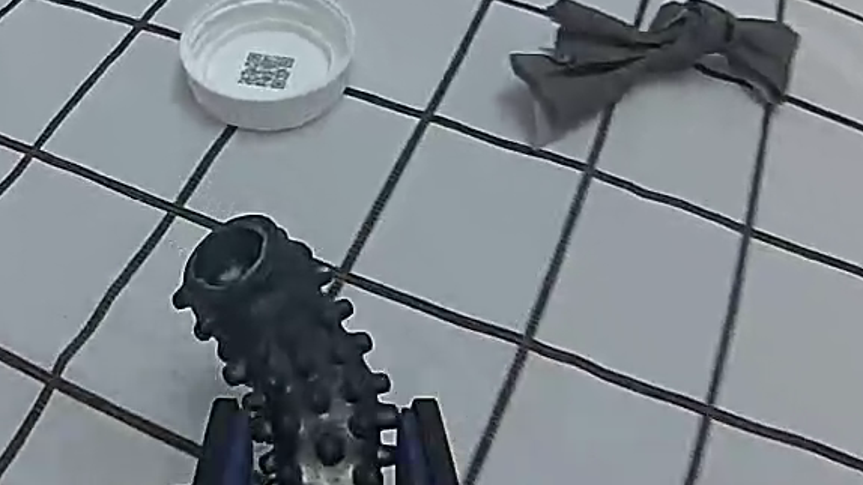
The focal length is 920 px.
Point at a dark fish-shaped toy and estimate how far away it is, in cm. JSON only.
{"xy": [251, 284], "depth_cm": 13.2}
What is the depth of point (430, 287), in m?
0.184
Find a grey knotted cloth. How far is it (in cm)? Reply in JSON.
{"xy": [594, 62], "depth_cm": 20.5}
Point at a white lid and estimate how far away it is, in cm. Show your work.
Position in the image: (268, 54)
Edge pixels: (181, 57), (351, 57)
Apparent size = 351 - 181 = 170 px
True size ≈ 4.1 cm
Depth = focal length × true size / apparent size = 920 × 4.1 / 170 = 22.2 cm
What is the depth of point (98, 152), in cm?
20.7
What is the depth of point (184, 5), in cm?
23.8
